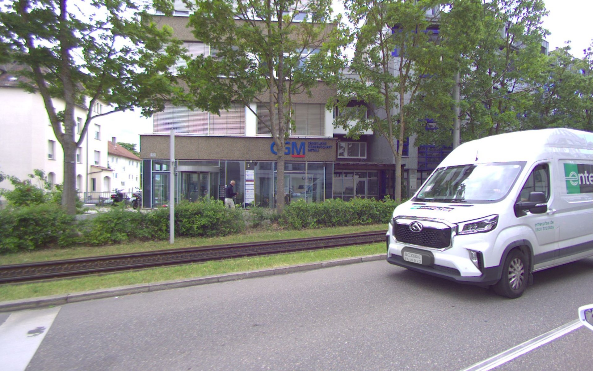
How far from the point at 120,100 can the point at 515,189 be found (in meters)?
10.2

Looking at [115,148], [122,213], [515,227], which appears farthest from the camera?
[115,148]

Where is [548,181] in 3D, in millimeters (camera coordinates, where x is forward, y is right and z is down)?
(5498, 4519, -115)

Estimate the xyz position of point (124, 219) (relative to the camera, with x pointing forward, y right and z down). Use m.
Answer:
(8.52, -4.87, 0.84)

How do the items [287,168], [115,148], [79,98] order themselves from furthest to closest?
[115,148] > [287,168] > [79,98]

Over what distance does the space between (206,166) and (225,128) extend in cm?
257

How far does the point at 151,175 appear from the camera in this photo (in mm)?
17650

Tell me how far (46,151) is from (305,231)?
3492 centimetres

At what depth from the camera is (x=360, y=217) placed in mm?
12816

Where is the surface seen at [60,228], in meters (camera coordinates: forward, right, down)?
(8.03, -6.29, 1.03)

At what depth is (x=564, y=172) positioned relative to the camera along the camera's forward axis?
17.9 ft

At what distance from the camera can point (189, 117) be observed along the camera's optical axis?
17.8 metres

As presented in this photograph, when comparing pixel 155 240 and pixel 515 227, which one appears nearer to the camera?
pixel 515 227

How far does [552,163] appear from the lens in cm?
532

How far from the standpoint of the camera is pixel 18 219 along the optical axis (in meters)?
7.32

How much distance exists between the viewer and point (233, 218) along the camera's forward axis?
10.4 metres

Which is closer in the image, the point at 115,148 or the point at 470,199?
the point at 470,199

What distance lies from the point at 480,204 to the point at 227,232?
23.8ft

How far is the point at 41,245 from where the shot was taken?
7569 millimetres

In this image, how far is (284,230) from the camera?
34.6ft

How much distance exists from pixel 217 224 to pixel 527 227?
314 inches

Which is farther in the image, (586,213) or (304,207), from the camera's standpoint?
(304,207)

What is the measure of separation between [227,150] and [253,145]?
1.50 metres
